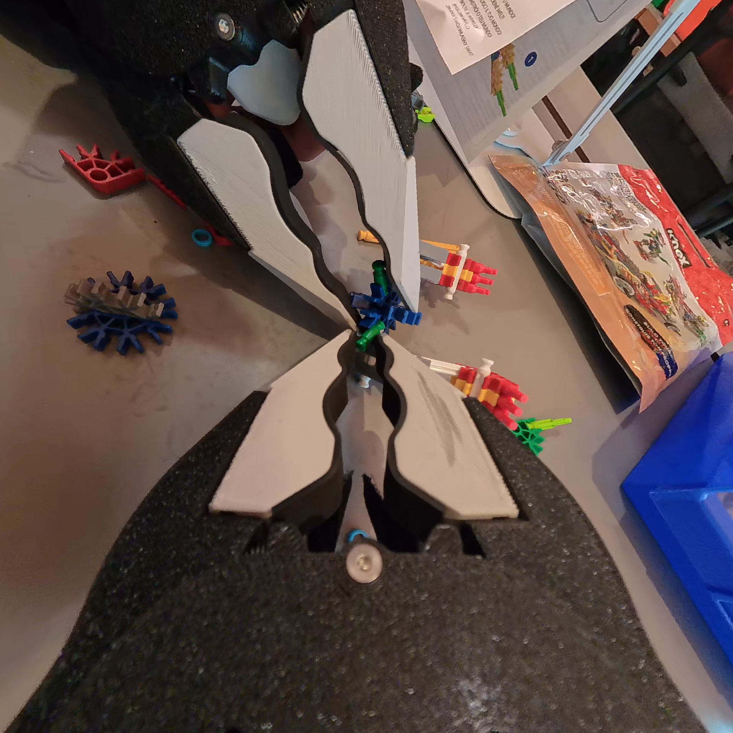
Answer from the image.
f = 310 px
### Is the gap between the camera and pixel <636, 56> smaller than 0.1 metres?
no

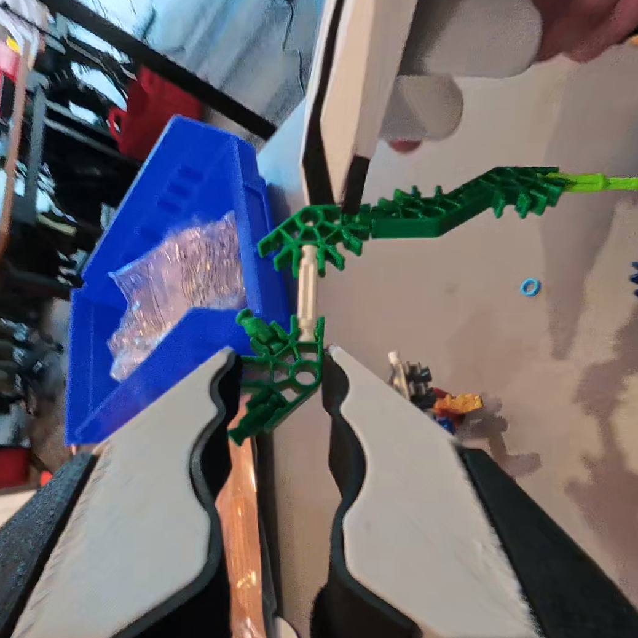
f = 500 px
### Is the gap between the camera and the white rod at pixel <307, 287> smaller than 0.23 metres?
yes

